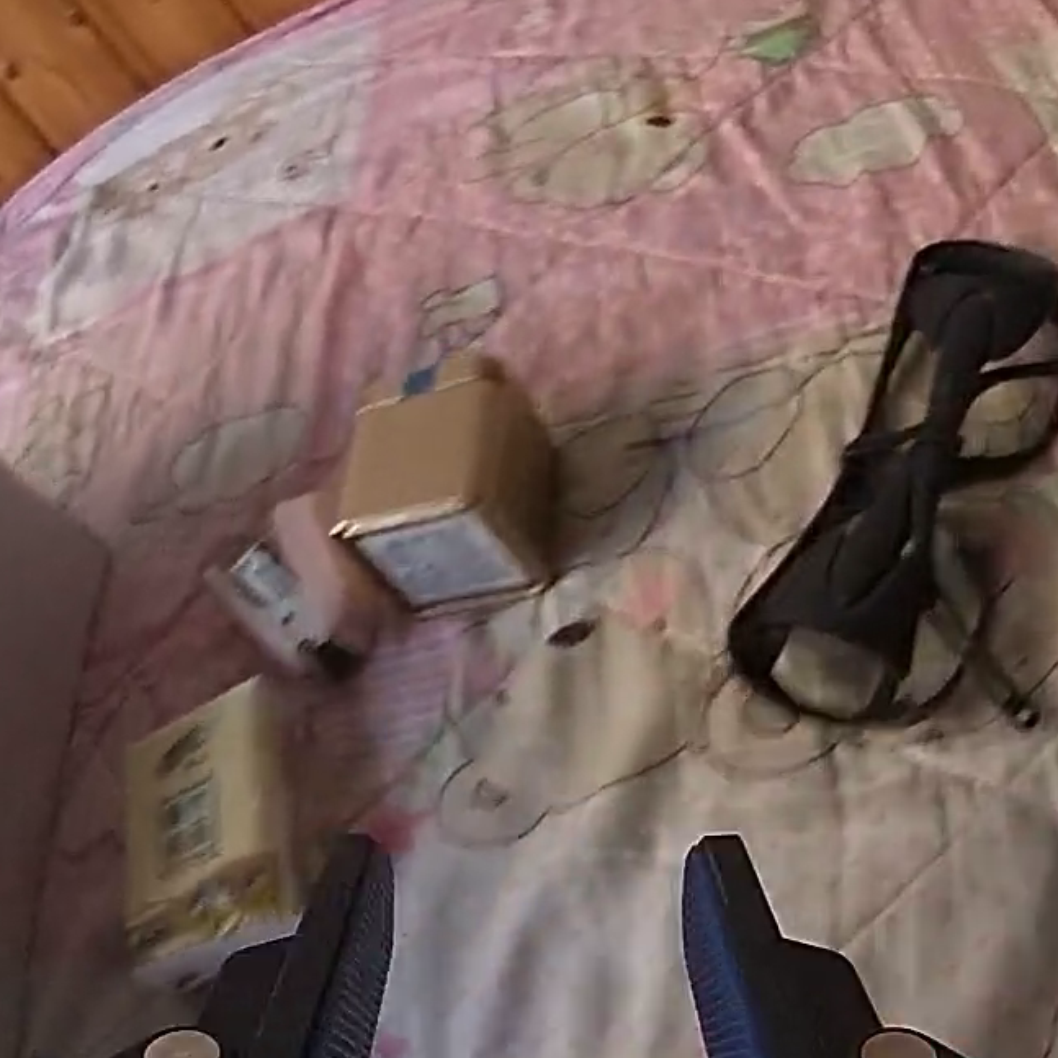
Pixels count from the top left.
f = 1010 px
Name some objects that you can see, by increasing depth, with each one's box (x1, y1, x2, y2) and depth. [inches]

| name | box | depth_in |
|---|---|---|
| beige small box | [126, 679, 301, 988] | 9.7 |
| beige small box | [334, 355, 556, 613] | 10.0 |

